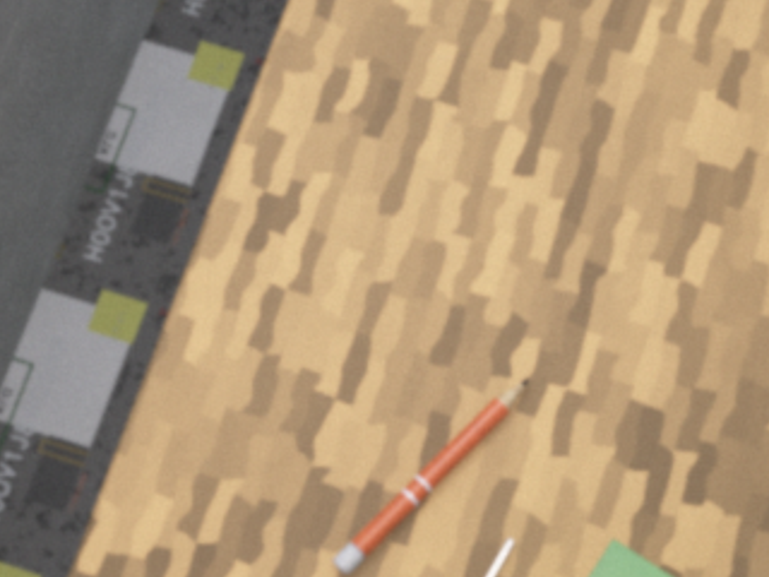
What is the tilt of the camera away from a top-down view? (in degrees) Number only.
17
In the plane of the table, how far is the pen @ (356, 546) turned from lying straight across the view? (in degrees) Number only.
45
